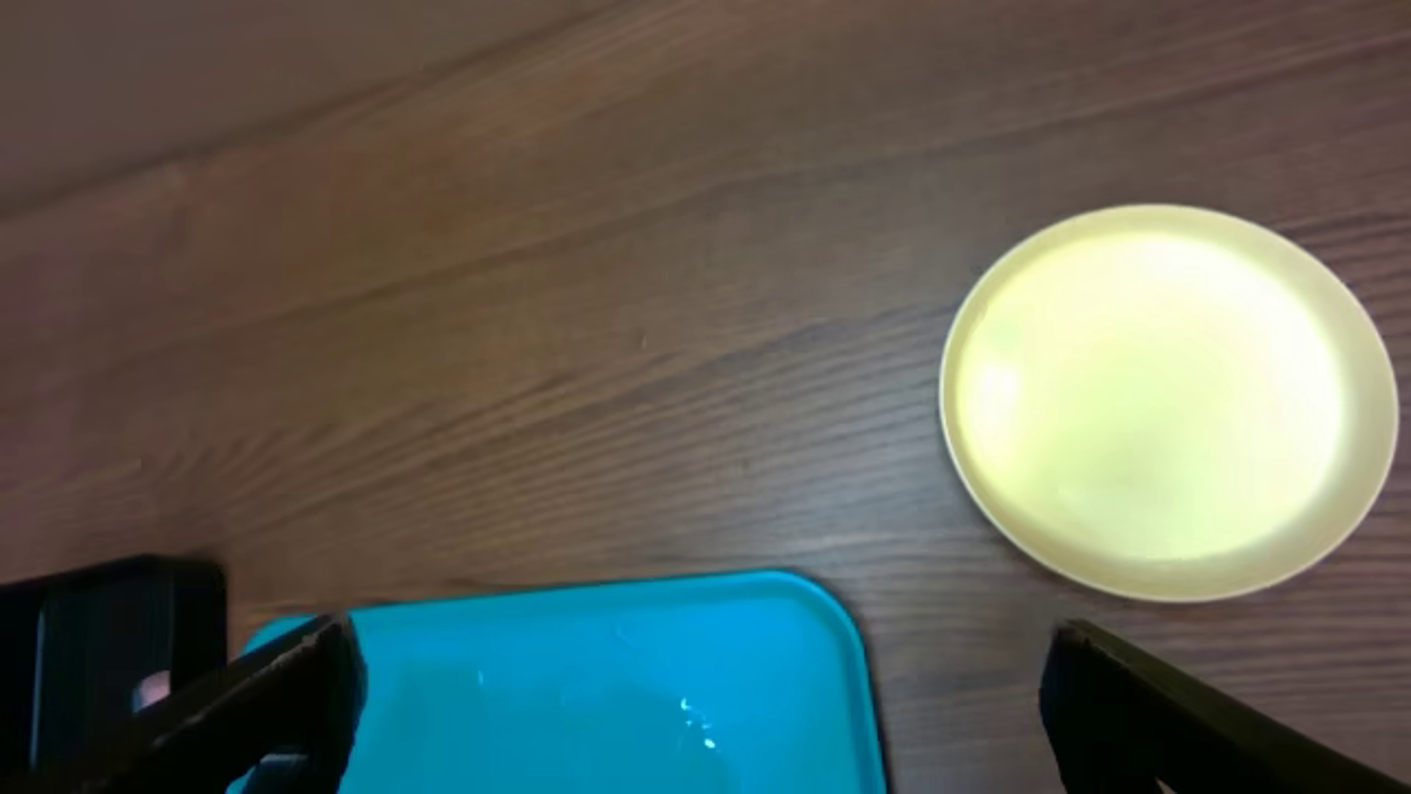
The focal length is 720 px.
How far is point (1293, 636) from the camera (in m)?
0.320
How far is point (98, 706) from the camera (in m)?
0.512
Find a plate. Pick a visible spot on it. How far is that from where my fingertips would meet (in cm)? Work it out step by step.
Where the fingertips would meet: at (697, 657), depth ≈ 9.5 cm
Plate: at (1169, 398), depth ≈ 34.7 cm
Forward = object depth - fingertip depth = 34.7 - 9.5 = 25.2 cm
Right of the fingertips ≈ 23.0 cm
Down from the fingertips ≈ -3.3 cm
Straight-line distance = sqrt(forward^2 + right^2 + down^2) = sqrt(25.2^2 + 23.0^2 + (-3.3)^2) = 34.3 cm
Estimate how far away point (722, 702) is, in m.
0.387
